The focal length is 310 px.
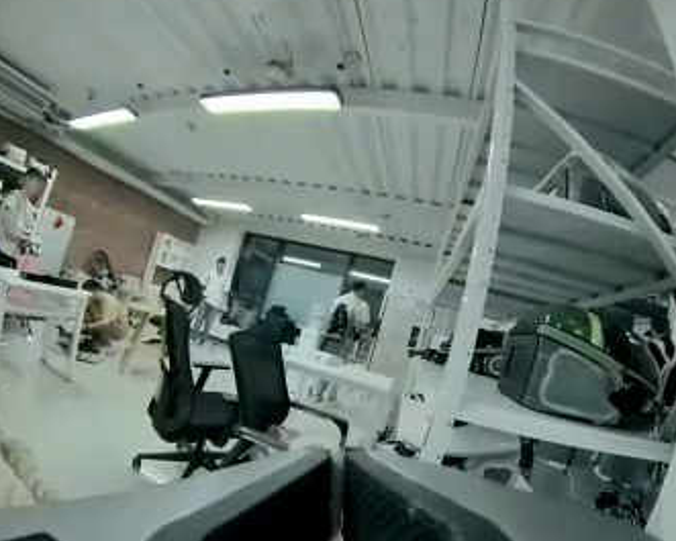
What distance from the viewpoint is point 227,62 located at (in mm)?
2267

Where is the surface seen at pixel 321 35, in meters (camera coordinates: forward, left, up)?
(1.850, 0.113, 1.598)

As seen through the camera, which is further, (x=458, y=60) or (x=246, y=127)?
(x=246, y=127)

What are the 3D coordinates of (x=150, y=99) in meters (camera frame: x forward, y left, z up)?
(2.909, 2.047, 1.919)

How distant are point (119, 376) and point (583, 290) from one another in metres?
3.603

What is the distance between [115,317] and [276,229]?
9.027ft

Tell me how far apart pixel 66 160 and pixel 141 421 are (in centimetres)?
407.3

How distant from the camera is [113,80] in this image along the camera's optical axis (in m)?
2.612

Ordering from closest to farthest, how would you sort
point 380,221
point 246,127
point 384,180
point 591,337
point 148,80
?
1. point 591,337
2. point 148,80
3. point 246,127
4. point 384,180
5. point 380,221

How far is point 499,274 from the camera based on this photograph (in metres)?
1.101

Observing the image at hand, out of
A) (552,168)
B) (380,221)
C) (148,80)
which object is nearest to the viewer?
(552,168)

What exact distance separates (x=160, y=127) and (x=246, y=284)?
8.737 feet

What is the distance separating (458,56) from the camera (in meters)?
1.716

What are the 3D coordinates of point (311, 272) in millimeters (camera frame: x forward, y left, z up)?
(4851, 418, -30)

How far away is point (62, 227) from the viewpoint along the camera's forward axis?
3.385 metres

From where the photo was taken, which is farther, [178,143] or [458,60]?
[178,143]

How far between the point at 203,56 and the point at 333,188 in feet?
8.008

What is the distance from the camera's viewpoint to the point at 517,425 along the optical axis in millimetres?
434

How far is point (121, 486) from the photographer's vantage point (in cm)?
114.7

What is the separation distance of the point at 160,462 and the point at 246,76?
2.974 m

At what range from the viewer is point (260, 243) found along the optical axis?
16.546ft

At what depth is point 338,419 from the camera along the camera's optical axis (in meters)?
1.404

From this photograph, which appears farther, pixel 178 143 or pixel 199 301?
pixel 178 143
